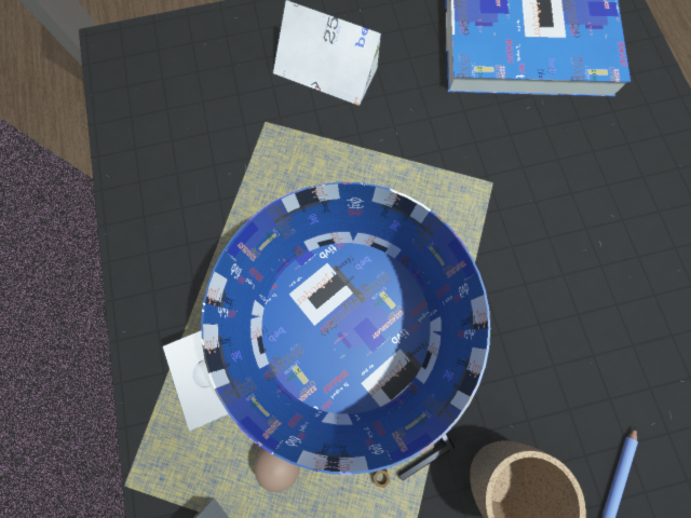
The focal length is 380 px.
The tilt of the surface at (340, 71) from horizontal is 43 deg.
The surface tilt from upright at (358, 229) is 12 deg.
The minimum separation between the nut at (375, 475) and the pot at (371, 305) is 0.053 meters.
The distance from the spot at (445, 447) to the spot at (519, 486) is 0.087 meters.
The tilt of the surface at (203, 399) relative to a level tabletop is 0 deg.
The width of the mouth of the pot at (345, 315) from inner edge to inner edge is 0.234 meters.
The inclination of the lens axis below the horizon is 77 deg.
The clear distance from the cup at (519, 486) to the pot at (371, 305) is 0.070 meters.
